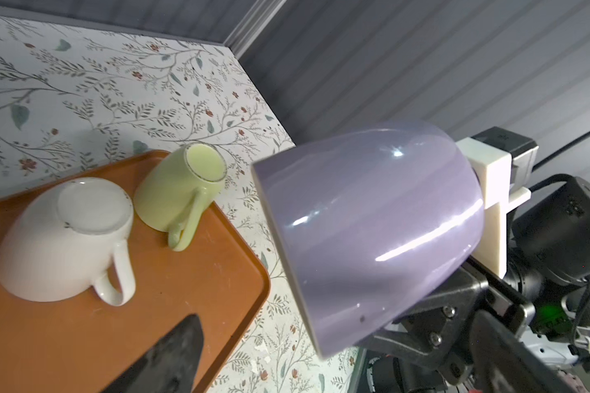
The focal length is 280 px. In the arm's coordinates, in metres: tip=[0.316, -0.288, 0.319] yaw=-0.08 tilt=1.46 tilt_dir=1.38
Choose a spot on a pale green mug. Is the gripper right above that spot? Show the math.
Pale green mug: at (176, 194)
Spot straight below the gripper: (335, 327)
Offset right in the picture ≈ -0.045 m
Offset up in the picture ≈ 0.202 m
Picture right, in the arm's axes = (cos(yaw), sin(yaw)) = (cos(-0.08), sin(-0.08)) = (0.997, -0.080)
Picture up, in the arm's axes = (-sin(yaw), cos(yaw)) = (0.080, 0.997)
Move = offset right * picture right + offset up * picture up = -0.045 * (0.997, -0.080) + 0.202 * (0.080, 0.997) = (-0.029, 0.205) m
Target = tip + move = (0.316, -0.288) + (-0.029, 0.205) = (0.287, -0.083) m
Distance to move = sqrt((-0.029)^2 + 0.205^2) = 0.207 m
Lined up (within 0.02 m)? 0.207 >= 0.02, so no
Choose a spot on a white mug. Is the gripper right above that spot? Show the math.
White mug: at (61, 240)
Spot straight below the gripper: (335, 327)
Offset right in the picture ≈ -0.097 m
Offset up in the picture ≈ 0.094 m
Picture right, in the arm's axes = (cos(yaw), sin(yaw)) = (cos(-0.08), sin(-0.08)) = (0.997, -0.080)
Picture up, in the arm's axes = (-sin(yaw), cos(yaw)) = (0.080, 0.997)
Move = offset right * picture right + offset up * picture up = -0.097 * (0.997, -0.080) + 0.094 * (0.080, 0.997) = (-0.089, 0.101) m
Target = tip + move = (0.316, -0.288) + (-0.089, 0.101) = (0.227, -0.187) m
Distance to move = sqrt((-0.089)^2 + 0.101^2) = 0.135 m
Lined up (within 0.02 m)? 0.135 >= 0.02, so no
